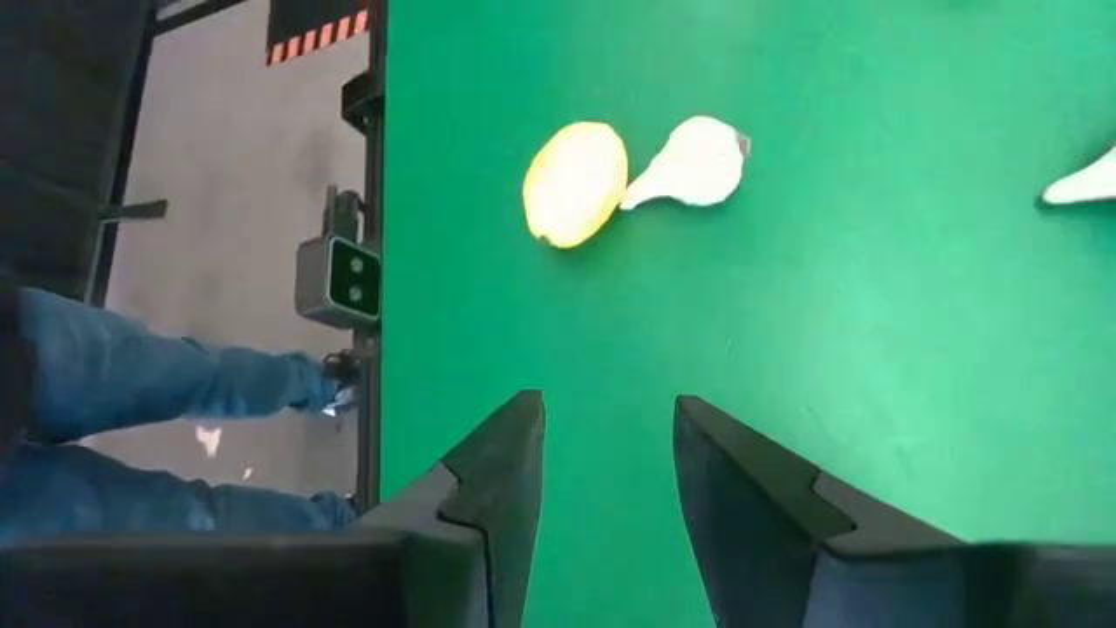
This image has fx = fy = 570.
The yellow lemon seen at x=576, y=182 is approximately 1.9 inches in width.
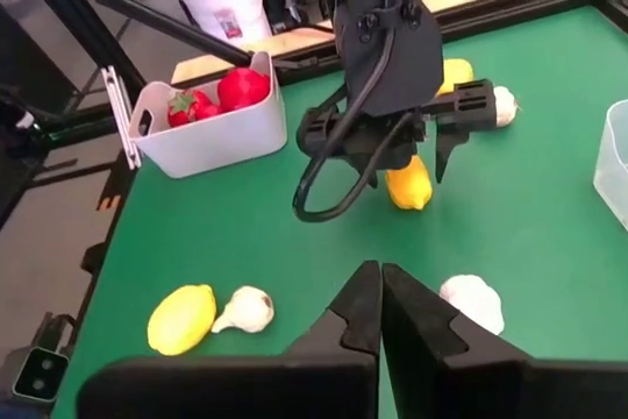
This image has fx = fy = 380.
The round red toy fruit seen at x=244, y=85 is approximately 2.4 inches in width.
